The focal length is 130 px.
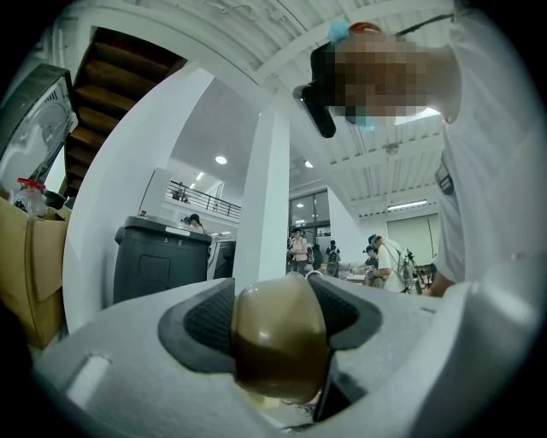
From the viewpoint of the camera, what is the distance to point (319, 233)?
629.1 cm

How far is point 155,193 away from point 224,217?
4.978 metres

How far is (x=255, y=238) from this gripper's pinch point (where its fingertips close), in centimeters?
57.5

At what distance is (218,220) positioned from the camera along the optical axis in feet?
19.732

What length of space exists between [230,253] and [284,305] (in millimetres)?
1012

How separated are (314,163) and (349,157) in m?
0.699

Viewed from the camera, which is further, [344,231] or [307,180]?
[307,180]

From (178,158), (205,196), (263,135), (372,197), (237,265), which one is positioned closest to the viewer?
(237,265)

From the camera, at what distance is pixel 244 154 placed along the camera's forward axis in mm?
4571

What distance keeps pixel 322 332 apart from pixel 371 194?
4.065m

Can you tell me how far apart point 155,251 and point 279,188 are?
774 millimetres

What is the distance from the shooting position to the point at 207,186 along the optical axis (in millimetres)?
5789

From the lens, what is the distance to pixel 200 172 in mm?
5309

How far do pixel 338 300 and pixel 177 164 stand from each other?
662.0cm

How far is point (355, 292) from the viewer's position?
0.067m

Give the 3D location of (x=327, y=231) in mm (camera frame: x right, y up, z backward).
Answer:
(2668, -763, -5996)

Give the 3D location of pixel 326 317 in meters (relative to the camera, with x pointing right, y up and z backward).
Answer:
(0.042, -0.082, -0.083)

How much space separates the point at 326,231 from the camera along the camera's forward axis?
6.056 metres

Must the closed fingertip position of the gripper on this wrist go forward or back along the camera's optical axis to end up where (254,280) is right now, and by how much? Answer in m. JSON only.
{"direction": "forward", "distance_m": 0.481}

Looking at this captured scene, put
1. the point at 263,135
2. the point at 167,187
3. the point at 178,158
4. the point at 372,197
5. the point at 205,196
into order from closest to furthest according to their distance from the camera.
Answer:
the point at 263,135
the point at 167,187
the point at 372,197
the point at 178,158
the point at 205,196

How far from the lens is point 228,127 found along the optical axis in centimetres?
344.0

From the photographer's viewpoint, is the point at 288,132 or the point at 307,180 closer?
the point at 288,132

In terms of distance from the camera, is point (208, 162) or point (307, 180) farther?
point (307, 180)

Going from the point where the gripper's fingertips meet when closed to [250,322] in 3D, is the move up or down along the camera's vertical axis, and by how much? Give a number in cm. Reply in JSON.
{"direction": "down", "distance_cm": 2.7}

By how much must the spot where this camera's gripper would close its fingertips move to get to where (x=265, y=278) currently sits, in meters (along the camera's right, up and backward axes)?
(-0.046, -0.257, -0.490)

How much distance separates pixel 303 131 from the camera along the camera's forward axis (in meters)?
1.473

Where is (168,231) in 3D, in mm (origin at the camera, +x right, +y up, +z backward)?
(-515, -77, -534)
